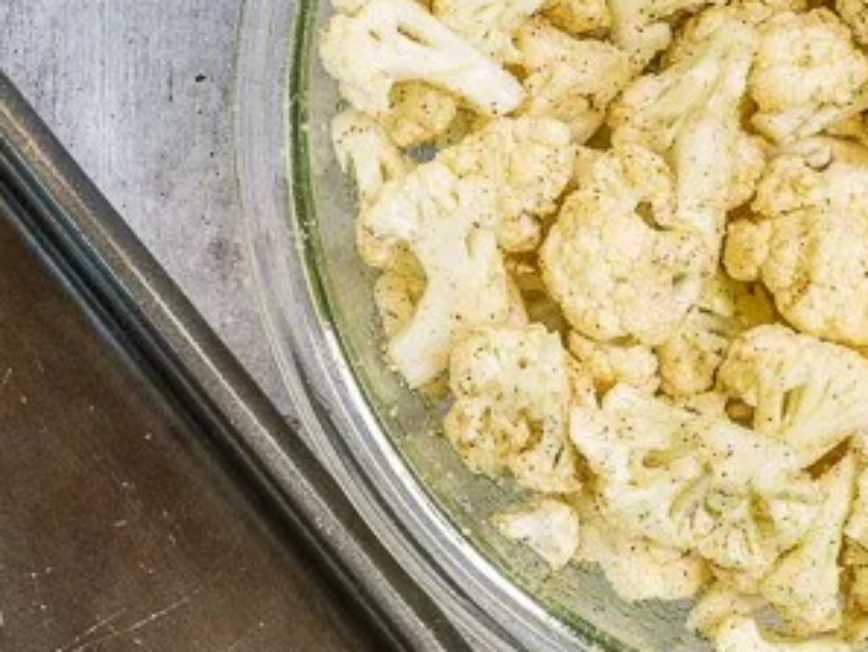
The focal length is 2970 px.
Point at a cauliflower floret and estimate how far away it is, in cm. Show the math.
Pixel: (694, 480)
Edges: (574, 422), (805, 533)
Size in pixels = sqrt((805 - 574)**2 + (533 - 422)**2) = 256 px
Actual size ~ 4.9 cm
Depth = focal length * actual size / size in pixels = 2970 * 4.9 / 256 = 56.8 cm
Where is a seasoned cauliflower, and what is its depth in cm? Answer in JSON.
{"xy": [793, 147], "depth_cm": 58.0}
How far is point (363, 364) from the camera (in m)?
0.59
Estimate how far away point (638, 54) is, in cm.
58.4
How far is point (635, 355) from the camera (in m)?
0.57
